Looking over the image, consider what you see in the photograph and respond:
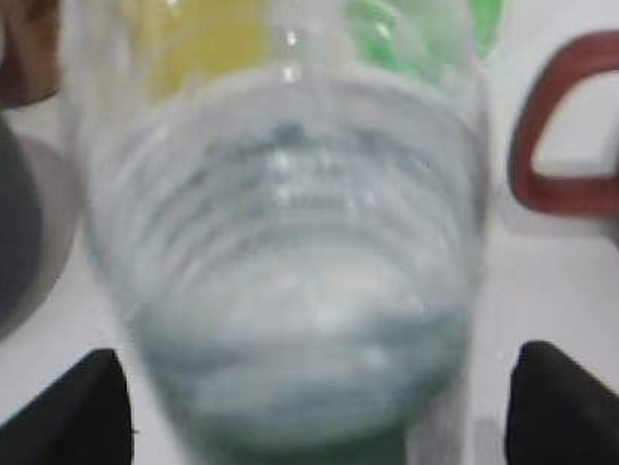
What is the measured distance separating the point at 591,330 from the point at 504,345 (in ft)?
0.070

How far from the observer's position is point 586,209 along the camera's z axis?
0.580ft

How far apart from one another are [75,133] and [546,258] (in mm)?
151

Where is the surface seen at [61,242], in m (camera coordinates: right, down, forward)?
(-0.071, 0.003, 0.213)

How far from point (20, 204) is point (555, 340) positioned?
5.58 inches

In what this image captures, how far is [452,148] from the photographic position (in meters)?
0.214

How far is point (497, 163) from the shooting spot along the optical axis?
21.6 centimetres

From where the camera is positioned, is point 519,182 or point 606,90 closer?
point 519,182

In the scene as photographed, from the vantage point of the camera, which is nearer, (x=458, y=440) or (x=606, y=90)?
(x=458, y=440)

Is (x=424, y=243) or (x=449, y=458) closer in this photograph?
(x=449, y=458)

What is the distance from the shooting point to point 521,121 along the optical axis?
0.163 metres

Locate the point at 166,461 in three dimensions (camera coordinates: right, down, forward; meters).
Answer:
(-0.032, 0.051, 0.164)

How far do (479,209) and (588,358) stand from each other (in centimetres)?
5.2

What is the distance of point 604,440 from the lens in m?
0.086

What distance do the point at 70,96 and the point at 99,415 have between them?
165 millimetres

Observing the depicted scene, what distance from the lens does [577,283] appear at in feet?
0.607

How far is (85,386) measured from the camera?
104 mm

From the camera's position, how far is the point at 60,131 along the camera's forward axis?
0.248 metres

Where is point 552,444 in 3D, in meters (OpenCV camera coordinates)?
(0.033, 0.029, 0.098)

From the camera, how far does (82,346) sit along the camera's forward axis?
18.7 cm
